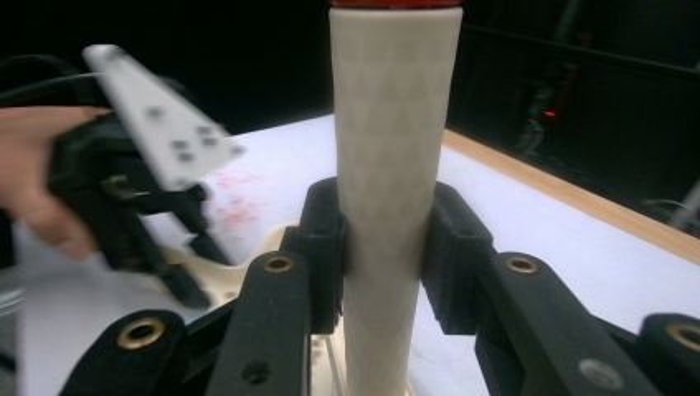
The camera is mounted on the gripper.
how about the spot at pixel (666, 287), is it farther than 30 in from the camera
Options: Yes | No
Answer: No
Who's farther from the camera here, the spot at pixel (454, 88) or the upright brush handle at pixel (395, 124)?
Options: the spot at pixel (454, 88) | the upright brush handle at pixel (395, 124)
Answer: the spot at pixel (454, 88)
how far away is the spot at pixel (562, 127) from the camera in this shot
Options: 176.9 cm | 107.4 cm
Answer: 176.9 cm
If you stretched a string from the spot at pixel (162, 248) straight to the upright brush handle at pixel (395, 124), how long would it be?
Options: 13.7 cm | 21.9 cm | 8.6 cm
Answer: 21.9 cm
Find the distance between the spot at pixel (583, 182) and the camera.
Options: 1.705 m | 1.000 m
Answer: 1.705 m
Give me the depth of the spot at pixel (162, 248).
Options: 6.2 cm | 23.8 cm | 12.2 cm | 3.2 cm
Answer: 23.8 cm
